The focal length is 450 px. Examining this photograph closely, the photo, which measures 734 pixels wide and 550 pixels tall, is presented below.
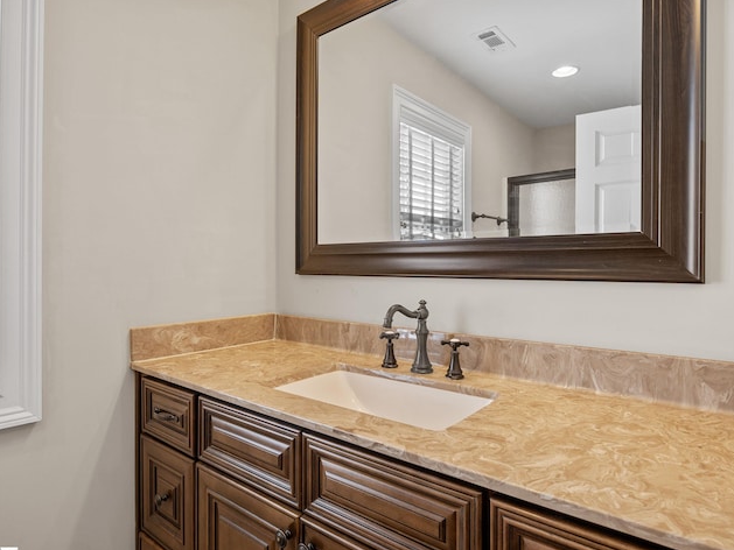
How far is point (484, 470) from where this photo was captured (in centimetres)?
68

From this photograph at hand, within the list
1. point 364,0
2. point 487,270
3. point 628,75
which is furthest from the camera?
point 364,0

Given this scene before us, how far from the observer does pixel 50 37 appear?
1.29 m

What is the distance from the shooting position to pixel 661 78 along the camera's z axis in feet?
3.29

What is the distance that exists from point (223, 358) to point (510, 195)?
3.45 ft

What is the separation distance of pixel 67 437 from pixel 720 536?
5.01ft

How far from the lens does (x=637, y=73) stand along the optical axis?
104 centimetres

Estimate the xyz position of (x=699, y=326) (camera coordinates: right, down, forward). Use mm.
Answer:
(724, 113, 985)

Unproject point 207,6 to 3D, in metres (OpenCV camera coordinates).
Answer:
(-0.58, -0.98, 1.65)

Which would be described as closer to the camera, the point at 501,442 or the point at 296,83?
the point at 501,442

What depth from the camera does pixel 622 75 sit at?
1.06 metres

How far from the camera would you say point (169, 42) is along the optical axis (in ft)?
5.06

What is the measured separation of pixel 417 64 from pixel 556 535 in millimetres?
1324

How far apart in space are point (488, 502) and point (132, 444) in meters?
1.24

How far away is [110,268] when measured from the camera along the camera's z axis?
4.64ft

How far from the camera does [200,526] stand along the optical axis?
1211 millimetres

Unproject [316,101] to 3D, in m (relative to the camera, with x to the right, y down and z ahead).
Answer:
(-0.19, -0.66, 1.73)

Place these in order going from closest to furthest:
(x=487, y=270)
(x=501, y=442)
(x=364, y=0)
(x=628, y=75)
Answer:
(x=501, y=442) → (x=628, y=75) → (x=487, y=270) → (x=364, y=0)

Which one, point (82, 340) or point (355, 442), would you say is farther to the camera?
point (82, 340)

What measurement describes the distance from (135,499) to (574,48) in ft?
6.05

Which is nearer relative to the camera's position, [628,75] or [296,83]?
[628,75]

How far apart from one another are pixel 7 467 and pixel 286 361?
0.78 metres

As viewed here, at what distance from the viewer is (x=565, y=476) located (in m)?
0.66
